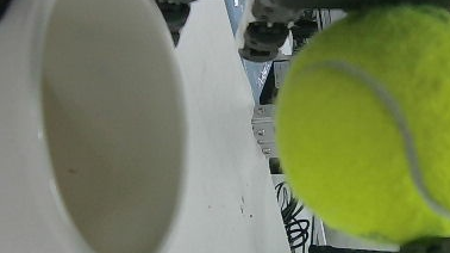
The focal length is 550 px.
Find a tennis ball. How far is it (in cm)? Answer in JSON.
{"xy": [375, 124], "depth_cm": 10.5}
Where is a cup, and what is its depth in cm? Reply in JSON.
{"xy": [79, 119], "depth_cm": 20.0}
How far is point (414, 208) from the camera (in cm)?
10.7
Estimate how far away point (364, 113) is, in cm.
10.5
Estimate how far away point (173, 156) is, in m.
0.201
